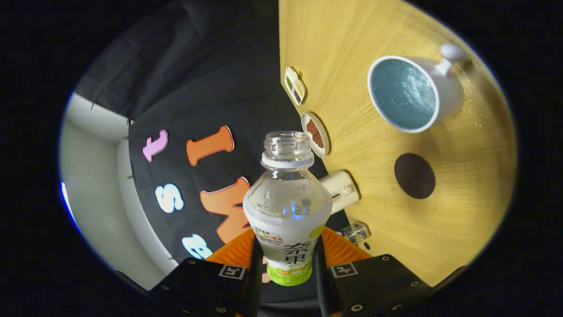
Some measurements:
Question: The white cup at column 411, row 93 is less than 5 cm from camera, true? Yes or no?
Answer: no

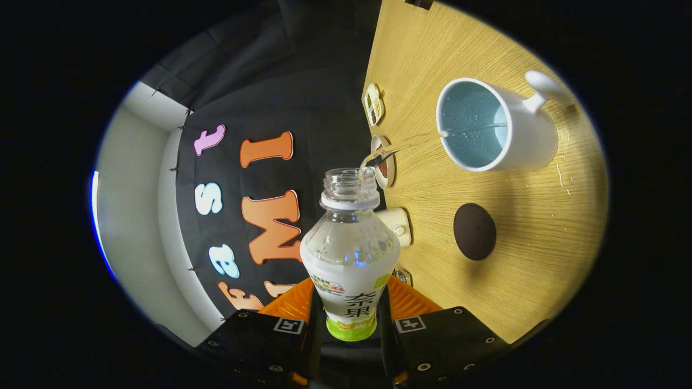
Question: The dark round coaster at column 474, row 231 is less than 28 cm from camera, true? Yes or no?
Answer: yes

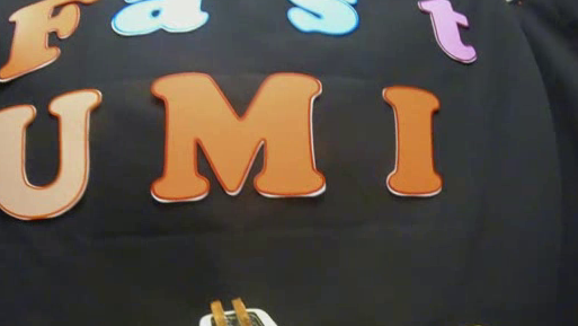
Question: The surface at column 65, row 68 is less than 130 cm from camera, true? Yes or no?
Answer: yes

